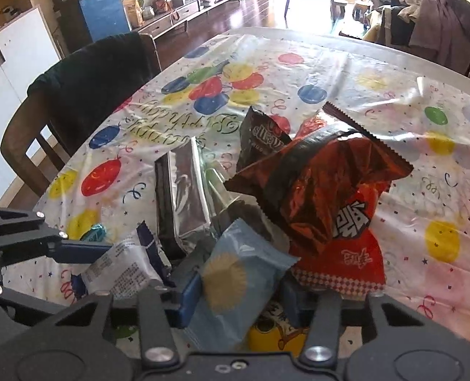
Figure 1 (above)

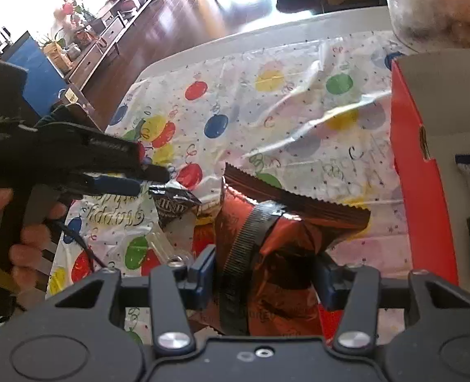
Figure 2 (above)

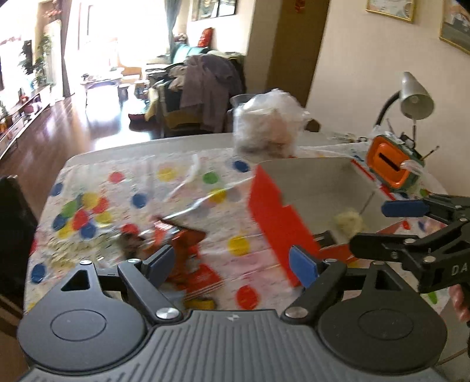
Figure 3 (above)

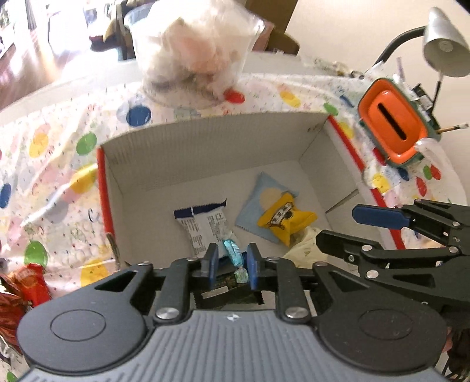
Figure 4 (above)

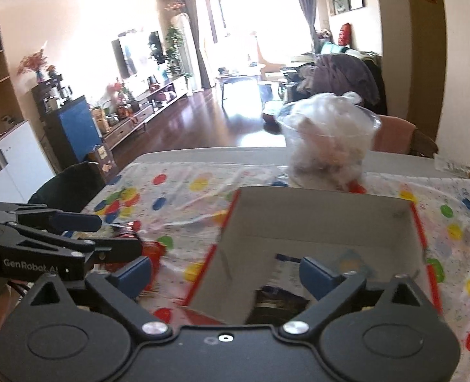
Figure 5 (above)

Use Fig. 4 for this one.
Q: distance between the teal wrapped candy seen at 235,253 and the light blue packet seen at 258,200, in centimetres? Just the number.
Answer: 9.0
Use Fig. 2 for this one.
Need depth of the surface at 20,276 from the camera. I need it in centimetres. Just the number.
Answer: 17.5
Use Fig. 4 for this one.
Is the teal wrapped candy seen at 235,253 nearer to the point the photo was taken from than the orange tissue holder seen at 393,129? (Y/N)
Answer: Y.
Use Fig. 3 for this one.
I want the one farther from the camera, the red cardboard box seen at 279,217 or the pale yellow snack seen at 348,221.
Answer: pale yellow snack
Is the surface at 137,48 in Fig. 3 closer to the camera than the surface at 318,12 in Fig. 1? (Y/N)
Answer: N.
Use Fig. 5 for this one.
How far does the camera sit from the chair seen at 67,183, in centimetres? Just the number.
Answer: 73.6
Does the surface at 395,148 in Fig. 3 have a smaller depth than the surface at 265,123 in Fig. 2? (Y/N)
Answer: N.
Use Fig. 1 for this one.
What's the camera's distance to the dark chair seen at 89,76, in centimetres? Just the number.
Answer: 50.2
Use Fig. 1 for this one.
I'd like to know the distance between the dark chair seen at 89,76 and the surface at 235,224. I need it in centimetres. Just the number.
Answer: 53.5
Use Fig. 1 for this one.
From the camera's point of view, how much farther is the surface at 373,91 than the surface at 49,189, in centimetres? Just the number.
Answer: 5.0
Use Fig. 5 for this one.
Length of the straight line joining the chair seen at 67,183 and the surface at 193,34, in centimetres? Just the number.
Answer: 458.7
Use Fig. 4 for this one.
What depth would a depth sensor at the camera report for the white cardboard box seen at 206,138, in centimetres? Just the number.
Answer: 23.1
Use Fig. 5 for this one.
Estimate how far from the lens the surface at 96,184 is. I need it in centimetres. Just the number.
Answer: 83.5
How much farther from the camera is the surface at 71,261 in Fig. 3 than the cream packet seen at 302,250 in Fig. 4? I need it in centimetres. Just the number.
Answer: 6.6
